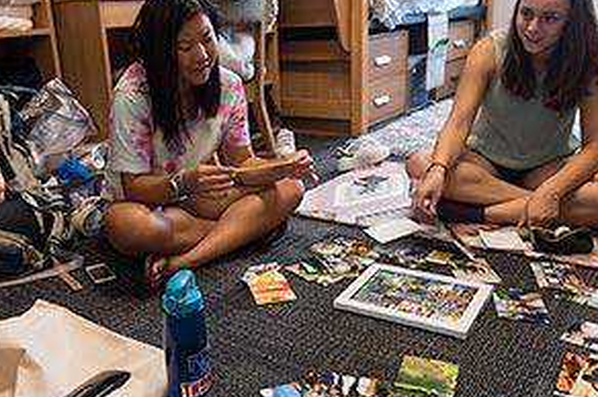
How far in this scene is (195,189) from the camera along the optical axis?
1.56 m

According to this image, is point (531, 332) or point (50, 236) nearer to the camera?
point (531, 332)

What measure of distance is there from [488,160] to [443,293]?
66cm

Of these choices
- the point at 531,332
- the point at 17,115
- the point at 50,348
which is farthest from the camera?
the point at 17,115

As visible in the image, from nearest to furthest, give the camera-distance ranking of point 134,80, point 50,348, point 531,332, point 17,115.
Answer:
point 50,348 < point 531,332 < point 134,80 < point 17,115

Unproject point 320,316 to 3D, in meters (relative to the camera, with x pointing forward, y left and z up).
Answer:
(1.37, -0.04, -0.26)

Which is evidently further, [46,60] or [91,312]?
[46,60]

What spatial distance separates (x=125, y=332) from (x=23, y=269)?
49cm

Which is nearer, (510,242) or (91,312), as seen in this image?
(91,312)

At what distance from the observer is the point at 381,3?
311cm

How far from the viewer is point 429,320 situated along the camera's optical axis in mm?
1317

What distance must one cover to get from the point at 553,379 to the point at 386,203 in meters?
1.01

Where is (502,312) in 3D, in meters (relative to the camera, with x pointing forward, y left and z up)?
(1.39, -0.43, -0.25)

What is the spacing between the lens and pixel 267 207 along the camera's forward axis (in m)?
1.71

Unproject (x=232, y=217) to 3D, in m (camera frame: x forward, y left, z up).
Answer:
(1.66, 0.19, -0.05)

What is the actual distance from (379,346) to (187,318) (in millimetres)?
445

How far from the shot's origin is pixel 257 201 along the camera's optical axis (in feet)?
5.54

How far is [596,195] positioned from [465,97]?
44 cm

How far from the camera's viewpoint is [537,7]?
64.5 inches

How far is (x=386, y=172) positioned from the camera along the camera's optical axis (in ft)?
8.20

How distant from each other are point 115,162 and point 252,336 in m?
0.61

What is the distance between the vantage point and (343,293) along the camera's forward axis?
1451 mm

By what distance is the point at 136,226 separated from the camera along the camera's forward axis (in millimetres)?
1519
